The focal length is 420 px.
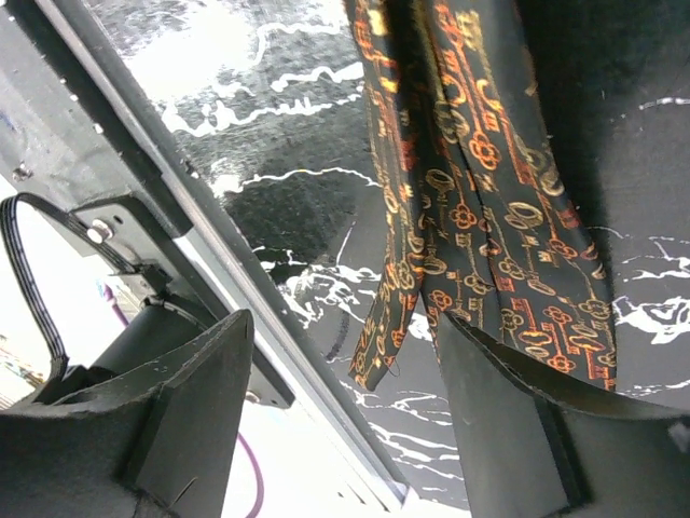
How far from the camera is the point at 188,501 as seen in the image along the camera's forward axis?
8.8 centimetres

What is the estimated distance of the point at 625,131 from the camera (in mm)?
116

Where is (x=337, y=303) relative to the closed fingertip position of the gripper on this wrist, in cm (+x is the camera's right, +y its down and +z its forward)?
(-0.4, 0.2, 7.7)

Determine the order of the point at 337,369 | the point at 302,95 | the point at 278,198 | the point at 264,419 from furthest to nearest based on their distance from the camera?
1. the point at 264,419
2. the point at 337,369
3. the point at 278,198
4. the point at 302,95

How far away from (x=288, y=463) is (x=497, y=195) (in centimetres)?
44.8

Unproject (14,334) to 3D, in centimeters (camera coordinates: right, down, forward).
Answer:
(-42.3, 8.9, 52.8)

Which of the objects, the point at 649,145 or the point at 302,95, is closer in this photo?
the point at 649,145

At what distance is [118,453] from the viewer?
2.42 inches

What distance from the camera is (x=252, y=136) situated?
0.17 meters

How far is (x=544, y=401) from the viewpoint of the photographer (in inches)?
2.74

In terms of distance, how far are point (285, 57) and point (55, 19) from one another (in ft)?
0.38

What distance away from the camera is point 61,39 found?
7.25 inches

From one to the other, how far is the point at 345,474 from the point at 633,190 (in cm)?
39.6

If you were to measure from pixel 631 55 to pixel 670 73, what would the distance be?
0.01 meters

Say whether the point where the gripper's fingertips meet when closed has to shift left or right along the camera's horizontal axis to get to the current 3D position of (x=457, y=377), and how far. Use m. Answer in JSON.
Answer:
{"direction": "right", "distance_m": 0.033}

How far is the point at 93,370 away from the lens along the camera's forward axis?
23.0cm

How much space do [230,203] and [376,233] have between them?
0.07m

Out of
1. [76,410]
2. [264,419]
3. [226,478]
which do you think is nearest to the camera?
[76,410]

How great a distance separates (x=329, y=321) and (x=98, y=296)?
0.23 metres

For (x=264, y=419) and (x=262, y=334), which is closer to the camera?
(x=262, y=334)

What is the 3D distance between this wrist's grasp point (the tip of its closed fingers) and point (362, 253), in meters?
0.05

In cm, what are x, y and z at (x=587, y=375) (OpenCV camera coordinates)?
(10.2, 4.8, 17.9)

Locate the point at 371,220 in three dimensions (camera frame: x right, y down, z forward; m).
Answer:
(0.009, -0.018, 0.176)

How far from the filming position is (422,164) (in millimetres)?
139

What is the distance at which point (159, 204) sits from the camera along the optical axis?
8.96 inches

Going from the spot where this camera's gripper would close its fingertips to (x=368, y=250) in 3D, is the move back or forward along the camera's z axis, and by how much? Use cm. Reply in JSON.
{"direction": "forward", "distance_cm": 4.0}

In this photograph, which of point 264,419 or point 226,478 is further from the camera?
point 264,419
